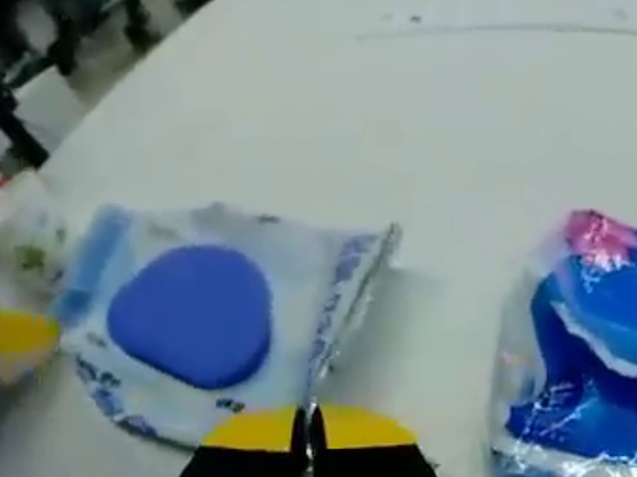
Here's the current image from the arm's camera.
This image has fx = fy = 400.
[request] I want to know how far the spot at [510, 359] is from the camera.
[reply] About 11.2 centimeters.
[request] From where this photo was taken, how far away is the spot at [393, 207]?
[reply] It's about 19.7 centimeters away.
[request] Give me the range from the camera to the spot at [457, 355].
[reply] Looks like 14.0 centimeters.
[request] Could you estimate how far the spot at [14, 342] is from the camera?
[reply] Maybe 16.5 centimeters.
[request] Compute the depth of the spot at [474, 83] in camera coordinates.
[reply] 23.6 centimeters or so.
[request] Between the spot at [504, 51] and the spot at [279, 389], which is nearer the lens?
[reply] It's the spot at [279, 389].
